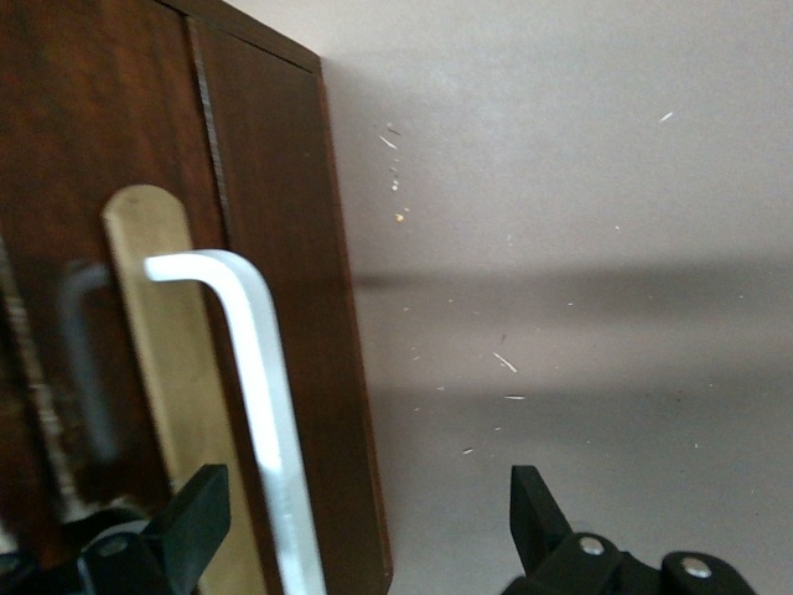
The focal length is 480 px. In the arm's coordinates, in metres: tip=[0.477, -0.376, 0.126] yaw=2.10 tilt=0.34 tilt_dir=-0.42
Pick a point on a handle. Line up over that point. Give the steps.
Handle: pixel (232, 278)
Going straight down, the gripper lands at: (445, 344)
Gap right in the picture ≈ -0.033 m
Gap up in the picture ≈ 0.075 m
Picture right, in the arm's axes = (cos(yaw), sin(yaw)) = (cos(2.10), sin(2.10)) = (-0.505, 0.863)
Picture up, in the arm's axes = (-sin(yaw), cos(yaw)) = (-0.863, -0.505)
Move = gap right × picture right + gap up × picture up = -0.033 × (-0.505, 0.863) + 0.075 × (-0.863, -0.505) = (-0.048, -0.066) m
Target = tip + move = (0.477, -0.376) + (-0.048, -0.066) = (0.429, -0.442) m
Length of the move = √((-0.048)² + (-0.066)²) = 0.082 m
Lined up already (within 0.02 m)? 0.082 ≥ 0.02, so no
